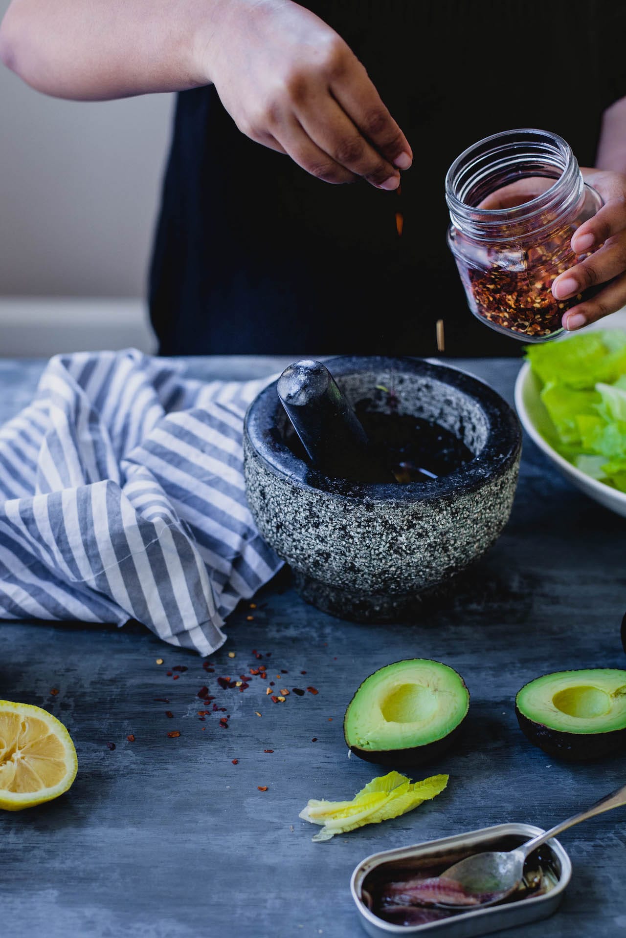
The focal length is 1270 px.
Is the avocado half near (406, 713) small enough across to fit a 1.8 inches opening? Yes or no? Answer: No
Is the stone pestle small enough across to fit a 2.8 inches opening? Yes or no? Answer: Yes
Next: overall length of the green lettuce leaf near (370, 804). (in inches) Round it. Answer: 4 inches
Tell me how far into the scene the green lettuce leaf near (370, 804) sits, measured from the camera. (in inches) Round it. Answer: 31 inches
